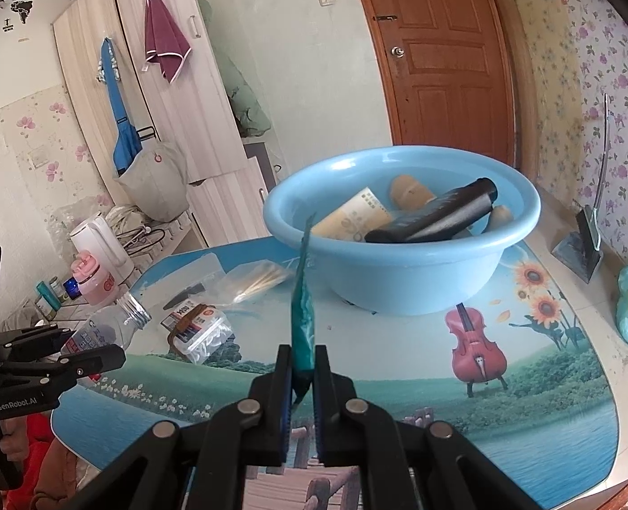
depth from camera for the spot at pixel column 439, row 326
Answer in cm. 20.4 cm
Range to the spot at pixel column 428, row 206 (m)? 0.183 m
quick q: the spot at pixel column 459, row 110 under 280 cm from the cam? yes
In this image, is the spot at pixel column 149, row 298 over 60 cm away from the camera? no
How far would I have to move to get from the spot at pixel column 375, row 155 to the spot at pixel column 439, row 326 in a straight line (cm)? 22.3 cm
